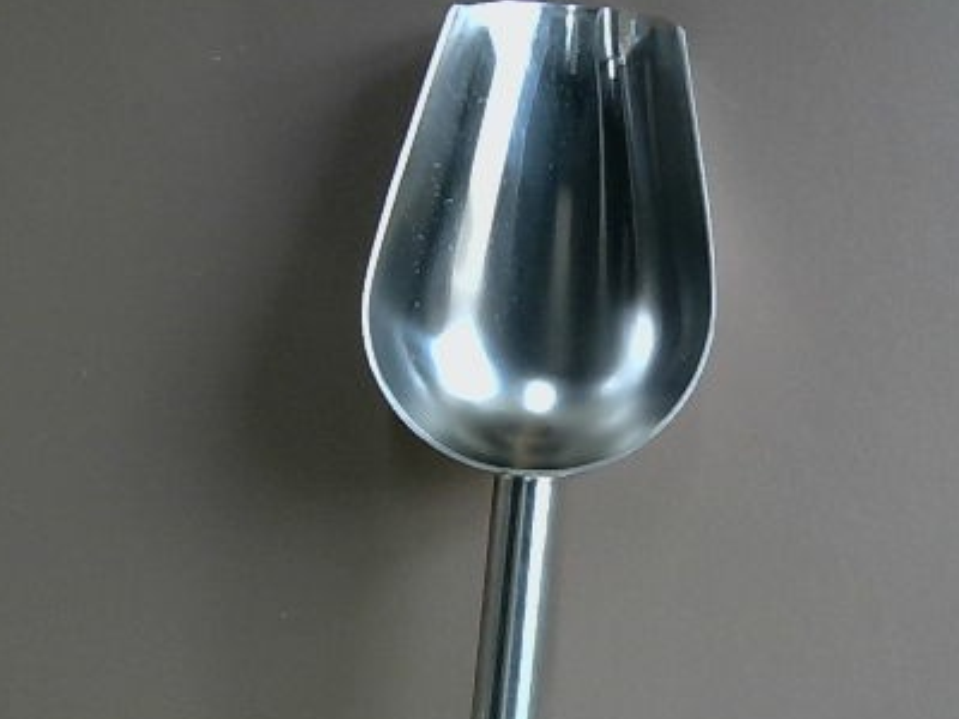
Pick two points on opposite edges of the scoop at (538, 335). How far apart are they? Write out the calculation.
True size ≈ 20.9 cm
Endpoints: (538, 3), (538, 703)
Size in the image = 703 - 3 = 700 px
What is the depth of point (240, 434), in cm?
34.8
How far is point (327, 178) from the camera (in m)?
0.344
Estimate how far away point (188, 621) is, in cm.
35.0
